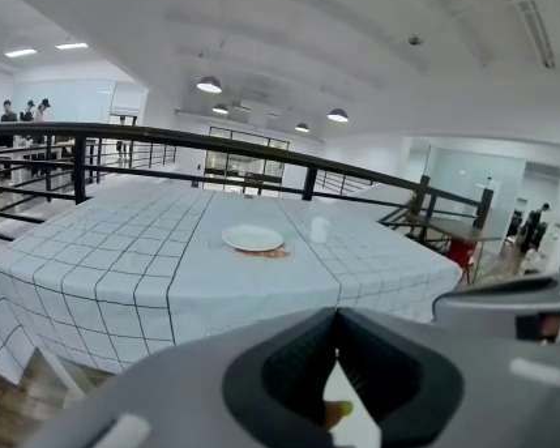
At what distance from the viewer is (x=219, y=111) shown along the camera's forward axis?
5.159 metres

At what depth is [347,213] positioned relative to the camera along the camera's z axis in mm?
979

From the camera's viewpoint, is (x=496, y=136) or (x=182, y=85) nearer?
(x=496, y=136)

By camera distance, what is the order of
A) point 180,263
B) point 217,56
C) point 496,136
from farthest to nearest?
1. point 217,56
2. point 496,136
3. point 180,263

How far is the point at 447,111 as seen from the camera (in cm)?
234.0

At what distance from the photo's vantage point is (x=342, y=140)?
520.4 cm

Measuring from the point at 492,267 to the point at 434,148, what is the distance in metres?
3.062

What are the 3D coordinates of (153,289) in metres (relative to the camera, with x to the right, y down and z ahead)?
(-0.196, 0.099, 0.287)

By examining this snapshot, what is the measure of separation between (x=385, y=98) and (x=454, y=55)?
1950 millimetres

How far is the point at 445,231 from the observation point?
1.175 meters

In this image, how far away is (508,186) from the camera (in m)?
2.089

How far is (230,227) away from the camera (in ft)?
1.794

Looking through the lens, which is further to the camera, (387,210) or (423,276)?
(387,210)

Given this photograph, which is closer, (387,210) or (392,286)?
(392,286)

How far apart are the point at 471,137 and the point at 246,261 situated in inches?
149.96

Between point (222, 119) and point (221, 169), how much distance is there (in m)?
1.662

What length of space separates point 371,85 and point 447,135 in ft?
7.736

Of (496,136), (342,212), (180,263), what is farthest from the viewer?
(496,136)

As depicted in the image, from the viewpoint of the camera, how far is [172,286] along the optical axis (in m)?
0.302

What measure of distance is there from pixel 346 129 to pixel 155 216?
5.640 meters

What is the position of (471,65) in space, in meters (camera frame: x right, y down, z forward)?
(3.146, -2.803, 1.731)

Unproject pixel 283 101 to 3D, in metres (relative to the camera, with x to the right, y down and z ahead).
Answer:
(-0.026, -3.518, 5.135)

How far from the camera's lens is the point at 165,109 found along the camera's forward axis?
15.439 ft
